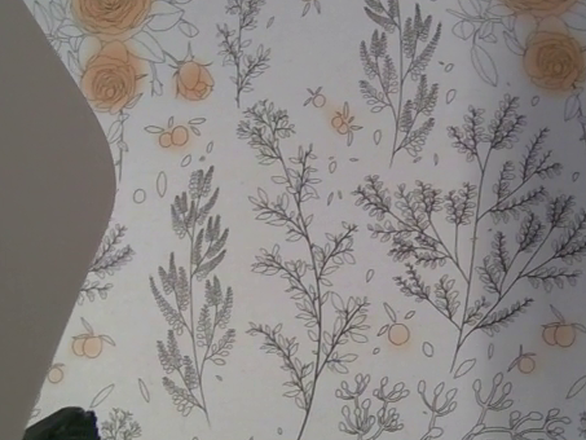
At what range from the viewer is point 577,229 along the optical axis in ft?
0.742

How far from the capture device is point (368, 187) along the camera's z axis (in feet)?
0.792

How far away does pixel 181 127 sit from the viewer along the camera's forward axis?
10.13 inches

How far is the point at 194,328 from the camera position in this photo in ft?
0.803

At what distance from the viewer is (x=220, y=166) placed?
25.2cm

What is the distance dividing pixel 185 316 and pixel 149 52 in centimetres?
12.1

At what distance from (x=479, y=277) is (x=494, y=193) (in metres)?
0.037

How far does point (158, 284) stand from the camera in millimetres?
250

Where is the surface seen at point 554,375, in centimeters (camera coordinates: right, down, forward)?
(10.9, 6.5, 22.0)

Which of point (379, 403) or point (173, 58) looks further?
point (173, 58)

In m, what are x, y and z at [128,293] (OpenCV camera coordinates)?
(-0.071, 0.032, 0.251)

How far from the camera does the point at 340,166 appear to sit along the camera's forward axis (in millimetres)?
244

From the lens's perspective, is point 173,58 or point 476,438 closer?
point 476,438

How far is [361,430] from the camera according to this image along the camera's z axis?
0.229 meters

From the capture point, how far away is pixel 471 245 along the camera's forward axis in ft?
0.760

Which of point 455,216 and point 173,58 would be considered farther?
point 173,58

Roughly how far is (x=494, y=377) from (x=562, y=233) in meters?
0.068

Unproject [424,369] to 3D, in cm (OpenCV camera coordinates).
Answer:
(5.6, 6.3, 22.8)

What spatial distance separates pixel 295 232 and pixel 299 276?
19 millimetres

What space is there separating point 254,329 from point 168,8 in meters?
0.152

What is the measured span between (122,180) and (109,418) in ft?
0.342
